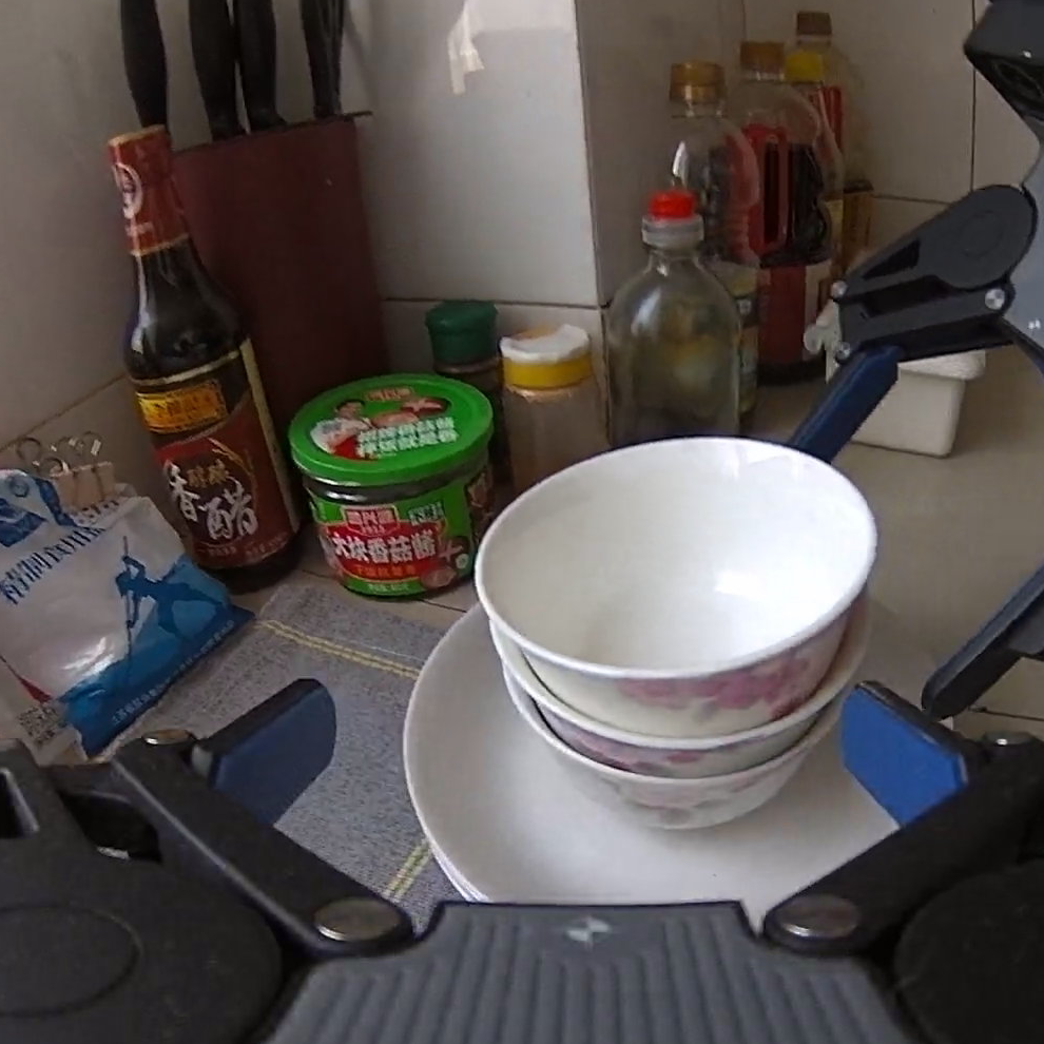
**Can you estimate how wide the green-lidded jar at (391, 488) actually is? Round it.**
9 centimetres

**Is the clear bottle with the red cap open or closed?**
Closed

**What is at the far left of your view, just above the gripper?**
It's a white and blue plastic bag with clips on its top.

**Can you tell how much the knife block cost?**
No, I can't tell its price from what I see.

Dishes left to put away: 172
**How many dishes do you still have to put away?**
172 dishes

